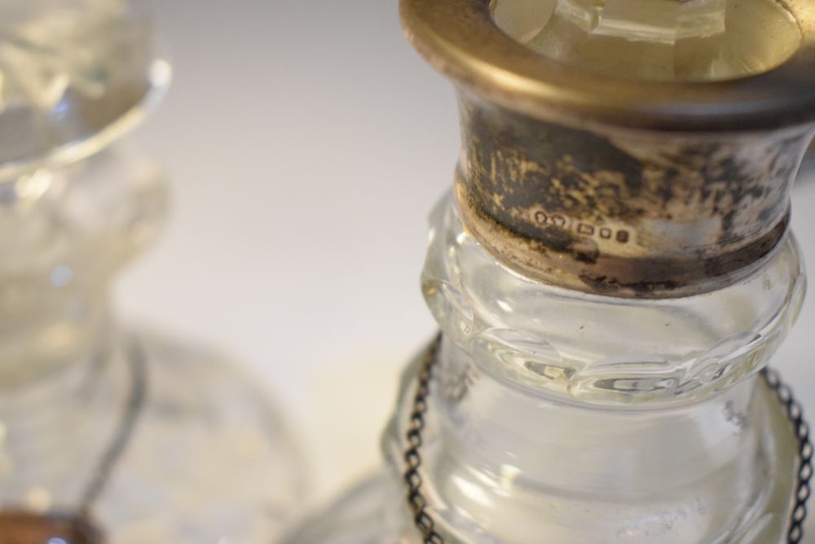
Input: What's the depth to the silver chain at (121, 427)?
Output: about 0.243m
